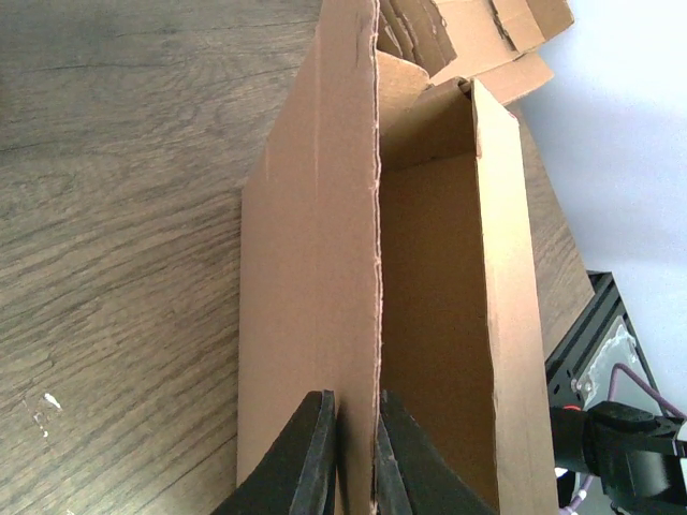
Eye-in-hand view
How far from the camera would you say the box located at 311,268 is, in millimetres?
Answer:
Around 135 millimetres.
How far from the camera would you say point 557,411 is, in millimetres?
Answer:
Around 455 millimetres.
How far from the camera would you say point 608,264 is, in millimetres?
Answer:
Around 659 millimetres.
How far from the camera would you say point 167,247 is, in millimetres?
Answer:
Around 284 millimetres.
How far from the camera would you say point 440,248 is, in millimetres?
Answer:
Around 231 millimetres.
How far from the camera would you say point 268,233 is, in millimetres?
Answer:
Around 213 millimetres.
